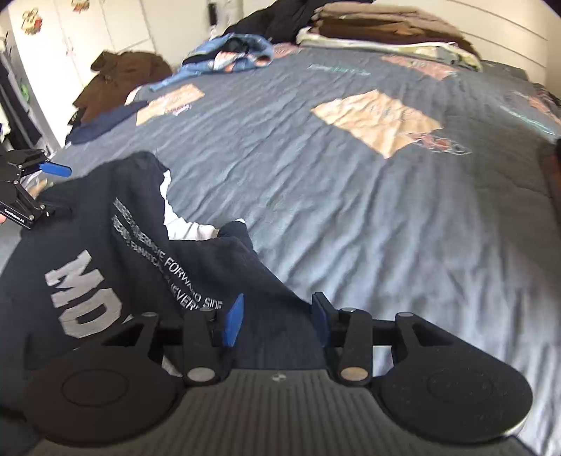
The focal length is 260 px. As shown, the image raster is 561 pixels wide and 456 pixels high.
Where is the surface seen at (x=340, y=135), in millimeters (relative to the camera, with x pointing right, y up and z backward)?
(95, 150, -362)

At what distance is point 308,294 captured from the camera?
210 millimetres

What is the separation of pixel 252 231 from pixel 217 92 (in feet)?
1.60

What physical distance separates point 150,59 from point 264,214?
3.529 feet

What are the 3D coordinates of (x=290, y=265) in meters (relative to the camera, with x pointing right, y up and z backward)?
(0.012, -0.026, -0.231)

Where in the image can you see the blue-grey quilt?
(350, 210)

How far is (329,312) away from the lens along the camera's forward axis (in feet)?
0.33

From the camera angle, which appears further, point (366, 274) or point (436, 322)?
point (366, 274)

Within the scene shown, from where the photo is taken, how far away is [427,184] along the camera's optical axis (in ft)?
0.89

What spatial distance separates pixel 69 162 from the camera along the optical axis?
1.621 feet

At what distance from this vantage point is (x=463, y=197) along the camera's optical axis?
248 mm

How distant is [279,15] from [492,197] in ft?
3.35

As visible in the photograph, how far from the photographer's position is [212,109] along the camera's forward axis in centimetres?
49.5

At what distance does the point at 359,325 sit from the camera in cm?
8.2

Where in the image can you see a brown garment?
[119, 77]

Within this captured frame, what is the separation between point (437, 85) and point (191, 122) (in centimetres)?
60.8

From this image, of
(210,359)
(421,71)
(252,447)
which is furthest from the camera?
(421,71)

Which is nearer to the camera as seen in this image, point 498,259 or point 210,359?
point 210,359

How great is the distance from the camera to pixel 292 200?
0.929 ft

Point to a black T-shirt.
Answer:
(105, 259)
